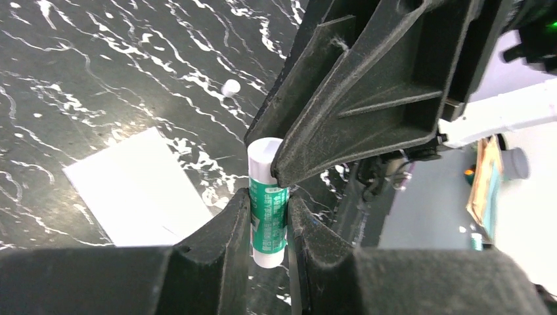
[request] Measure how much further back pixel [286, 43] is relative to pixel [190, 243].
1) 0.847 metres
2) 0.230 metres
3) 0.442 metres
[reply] 3)
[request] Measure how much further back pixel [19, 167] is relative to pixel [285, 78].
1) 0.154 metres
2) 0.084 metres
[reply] 1)
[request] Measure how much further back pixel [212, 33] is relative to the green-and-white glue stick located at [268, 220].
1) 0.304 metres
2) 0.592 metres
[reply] 1)
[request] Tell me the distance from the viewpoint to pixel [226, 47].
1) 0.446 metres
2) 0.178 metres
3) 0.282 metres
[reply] 1)
